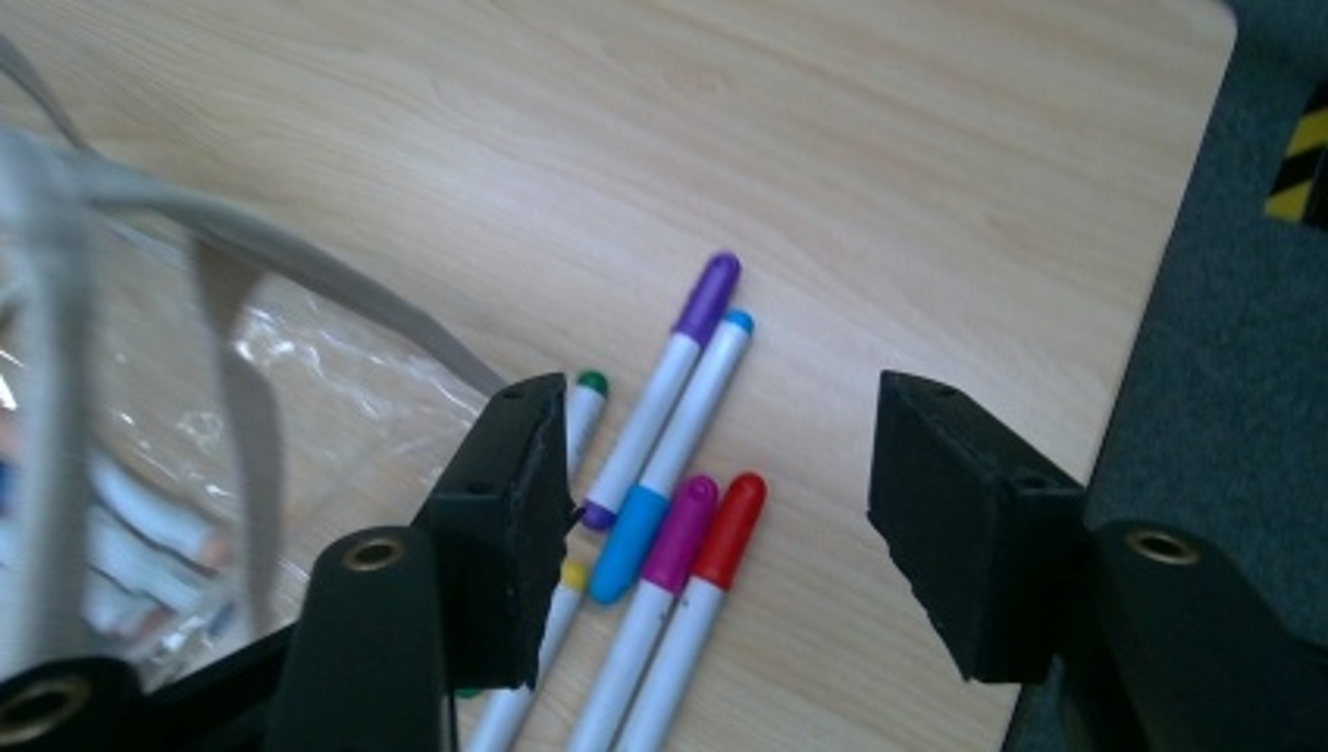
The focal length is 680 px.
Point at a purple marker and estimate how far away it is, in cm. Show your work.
Position in the image: (715, 283)
Endpoints: (590, 527), (731, 255)
Apparent size = √((731 − 590)² + (527 − 255)²) = 306 px
True size ≈ 13.4 cm
Distance = focal length × true size / apparent size = 680 × 13.4 / 306 = 29.8 cm
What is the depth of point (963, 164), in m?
0.34
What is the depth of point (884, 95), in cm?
35.4
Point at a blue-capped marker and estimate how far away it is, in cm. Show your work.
Position in the image: (627, 540)
Endpoints: (602, 599), (740, 311)
Apparent size = √((740 − 602)² + (599 − 311)²) = 319 px
True size ≈ 13.3 cm
Distance = focal length × true size / apparent size = 680 × 13.3 / 319 = 28.4 cm
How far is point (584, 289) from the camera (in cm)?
31.9
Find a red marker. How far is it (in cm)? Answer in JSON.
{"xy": [715, 562], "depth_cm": 26.3}
